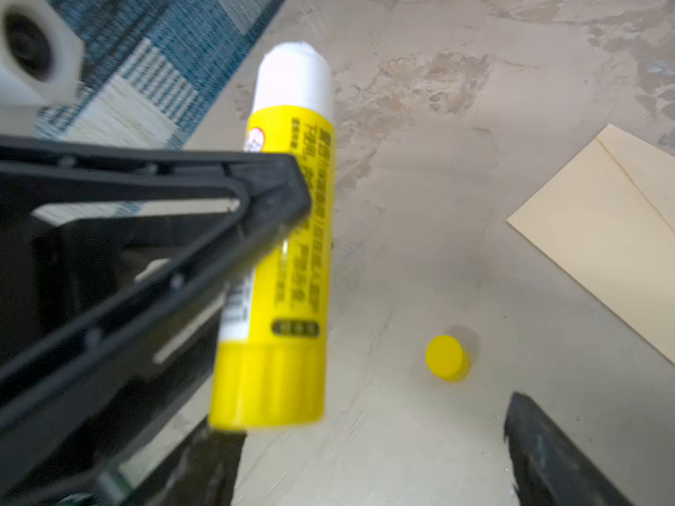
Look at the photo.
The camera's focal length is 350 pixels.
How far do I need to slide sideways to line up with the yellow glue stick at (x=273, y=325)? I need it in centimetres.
2.1 centimetres left.
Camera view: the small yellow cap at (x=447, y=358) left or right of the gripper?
Right.
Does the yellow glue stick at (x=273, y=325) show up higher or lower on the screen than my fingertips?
Higher.
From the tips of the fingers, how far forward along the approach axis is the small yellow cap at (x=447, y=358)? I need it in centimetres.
Roughly 10.3 centimetres.
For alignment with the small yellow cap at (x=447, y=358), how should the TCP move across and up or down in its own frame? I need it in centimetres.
4.7 centimetres right and 8.8 centimetres down.
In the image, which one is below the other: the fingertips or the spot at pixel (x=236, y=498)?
The spot at pixel (x=236, y=498).
